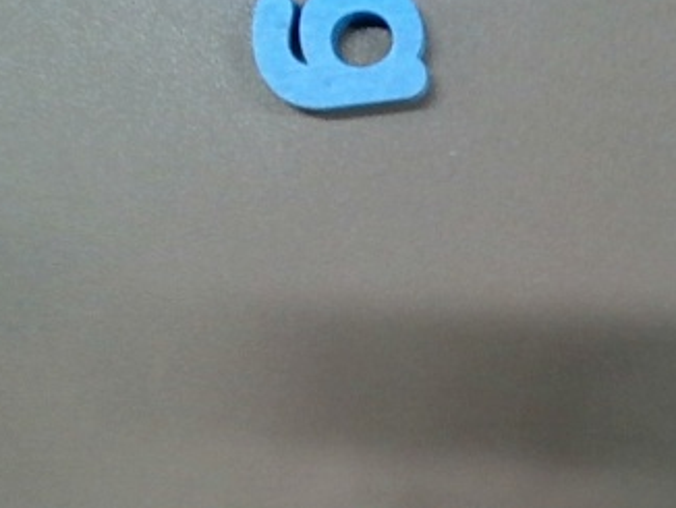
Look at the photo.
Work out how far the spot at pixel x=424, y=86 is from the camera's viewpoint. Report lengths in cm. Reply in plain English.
The estimated depth of the spot at pixel x=424, y=86 from the camera is 15.9 cm.

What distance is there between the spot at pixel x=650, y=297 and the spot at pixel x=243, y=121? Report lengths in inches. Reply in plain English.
Between the spot at pixel x=650, y=297 and the spot at pixel x=243, y=121, the distance is 3.7 in.

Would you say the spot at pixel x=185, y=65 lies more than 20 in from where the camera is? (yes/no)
No.

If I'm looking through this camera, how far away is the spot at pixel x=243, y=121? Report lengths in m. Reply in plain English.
The spot at pixel x=243, y=121 is at a depth of 0.172 m.

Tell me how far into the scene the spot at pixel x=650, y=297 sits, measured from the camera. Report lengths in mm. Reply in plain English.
The spot at pixel x=650, y=297 has a depth from the camera of 165 mm.

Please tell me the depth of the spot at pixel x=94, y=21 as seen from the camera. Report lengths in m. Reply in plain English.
The distance between the lens and the spot at pixel x=94, y=21 is 0.173 m.

